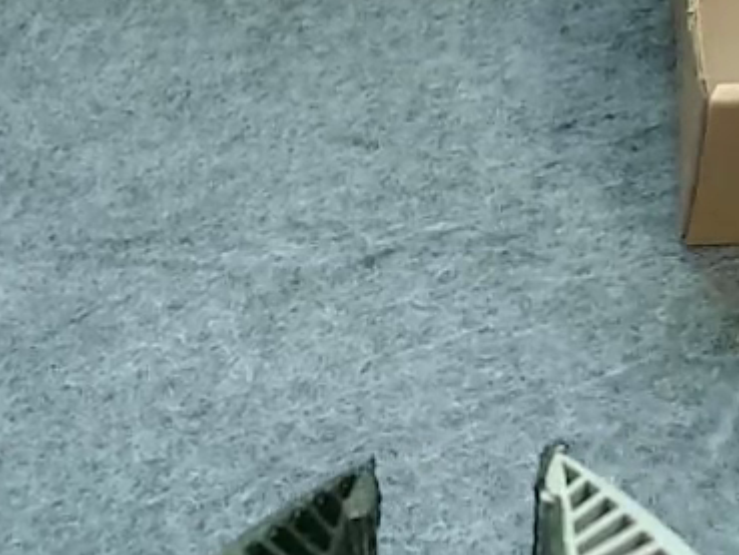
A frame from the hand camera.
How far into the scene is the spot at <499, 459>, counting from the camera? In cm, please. Maybe 18.9 cm.
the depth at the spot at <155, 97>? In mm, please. I'd estimate 267 mm.
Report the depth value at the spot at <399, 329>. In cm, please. Roughly 21.0 cm.
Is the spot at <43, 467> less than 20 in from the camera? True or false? true
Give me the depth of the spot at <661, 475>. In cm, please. The camera is 17.9 cm from the spot at <661, 475>.
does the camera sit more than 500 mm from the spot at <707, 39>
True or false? false
